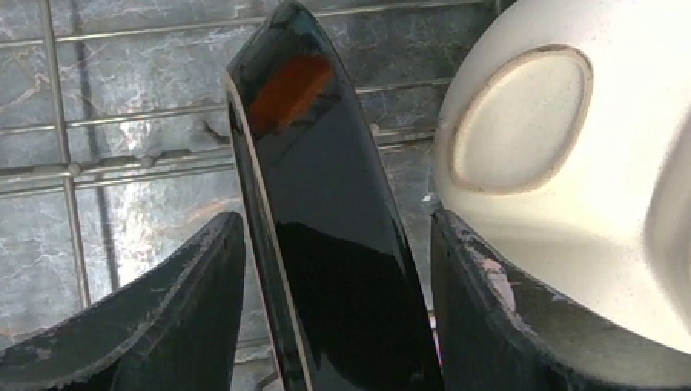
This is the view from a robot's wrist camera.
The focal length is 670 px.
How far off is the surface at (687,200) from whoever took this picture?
20.6 cm.
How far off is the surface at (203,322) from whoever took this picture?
10.2 cm.
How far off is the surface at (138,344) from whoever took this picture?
7.8 cm.
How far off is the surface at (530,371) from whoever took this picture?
7.1 cm.
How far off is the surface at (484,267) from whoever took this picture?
10.6 cm.
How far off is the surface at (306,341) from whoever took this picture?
14.2 cm.
